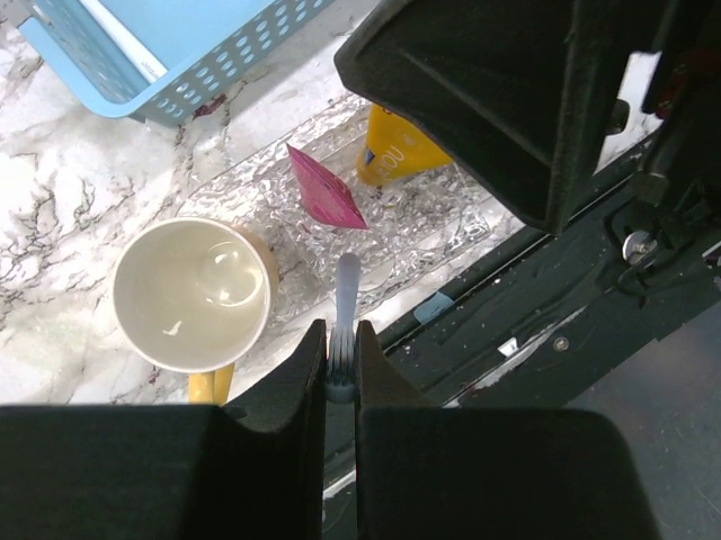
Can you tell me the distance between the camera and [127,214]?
31.6 centimetres

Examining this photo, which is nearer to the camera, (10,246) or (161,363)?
(161,363)

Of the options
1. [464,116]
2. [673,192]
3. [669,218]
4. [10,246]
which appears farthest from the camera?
[669,218]

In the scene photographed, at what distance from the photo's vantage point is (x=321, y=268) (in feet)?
1.075

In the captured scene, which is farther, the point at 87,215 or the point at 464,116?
the point at 87,215

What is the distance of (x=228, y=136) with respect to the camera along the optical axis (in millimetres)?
316

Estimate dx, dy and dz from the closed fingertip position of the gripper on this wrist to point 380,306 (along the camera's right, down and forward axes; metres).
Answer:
(0.019, 0.005, 0.192)

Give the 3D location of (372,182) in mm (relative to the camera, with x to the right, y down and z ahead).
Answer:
(5, -62, 296)

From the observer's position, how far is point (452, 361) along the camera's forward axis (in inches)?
13.89

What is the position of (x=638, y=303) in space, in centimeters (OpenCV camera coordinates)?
(22.4, 2.3, 35.8)

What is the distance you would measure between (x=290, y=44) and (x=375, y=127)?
0.156 m

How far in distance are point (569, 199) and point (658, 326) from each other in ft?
1.136

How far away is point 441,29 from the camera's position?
3.63 inches

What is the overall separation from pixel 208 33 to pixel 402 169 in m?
0.189

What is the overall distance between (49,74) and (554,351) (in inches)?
16.76

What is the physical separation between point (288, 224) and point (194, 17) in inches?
6.13

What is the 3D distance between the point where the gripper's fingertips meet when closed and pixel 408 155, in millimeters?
98

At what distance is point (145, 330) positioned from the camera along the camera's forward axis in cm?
23.3

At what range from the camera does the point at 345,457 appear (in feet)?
0.155

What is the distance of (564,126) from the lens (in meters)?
0.069

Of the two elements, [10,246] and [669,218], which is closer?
[10,246]

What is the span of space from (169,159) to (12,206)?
114 mm

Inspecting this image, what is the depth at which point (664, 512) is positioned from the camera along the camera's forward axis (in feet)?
1.260

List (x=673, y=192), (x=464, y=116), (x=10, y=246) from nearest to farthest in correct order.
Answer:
(x=673, y=192)
(x=464, y=116)
(x=10, y=246)

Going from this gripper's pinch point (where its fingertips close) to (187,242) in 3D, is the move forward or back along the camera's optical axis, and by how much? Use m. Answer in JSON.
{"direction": "forward", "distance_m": 0.120}

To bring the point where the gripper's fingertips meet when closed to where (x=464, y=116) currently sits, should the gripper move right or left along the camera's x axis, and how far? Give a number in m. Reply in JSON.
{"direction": "right", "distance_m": 0.032}

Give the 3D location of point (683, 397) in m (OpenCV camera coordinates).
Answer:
(0.273, 0.104, 0.373)
